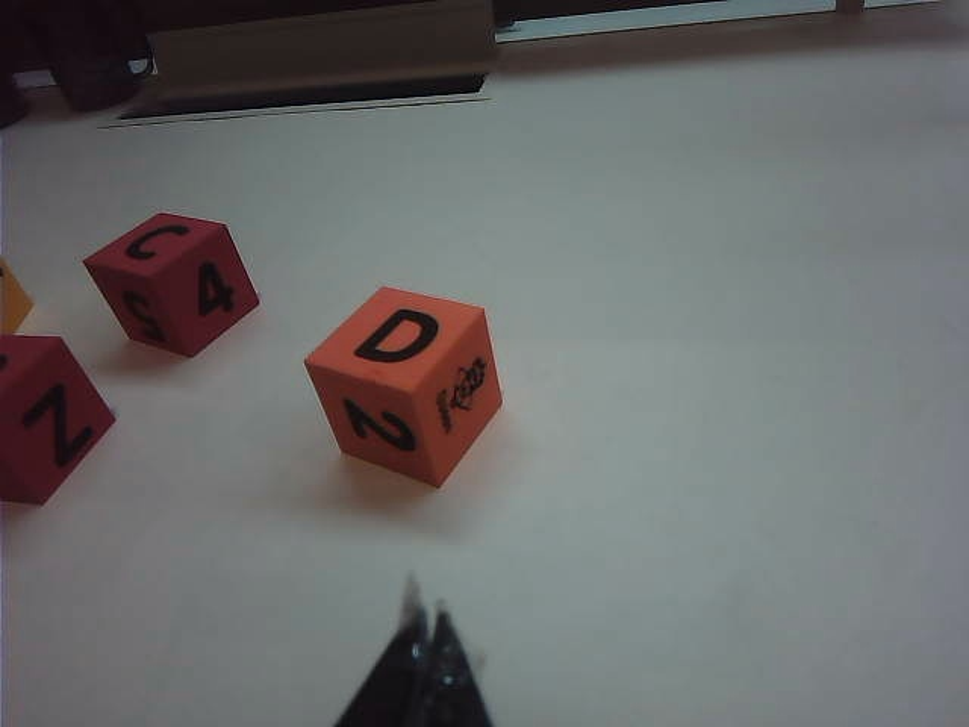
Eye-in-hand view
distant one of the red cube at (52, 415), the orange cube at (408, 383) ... red cube
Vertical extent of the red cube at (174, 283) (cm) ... 5.1
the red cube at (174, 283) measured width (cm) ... 7.1
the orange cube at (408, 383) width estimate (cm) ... 6.9
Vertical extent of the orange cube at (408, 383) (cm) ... 5.1
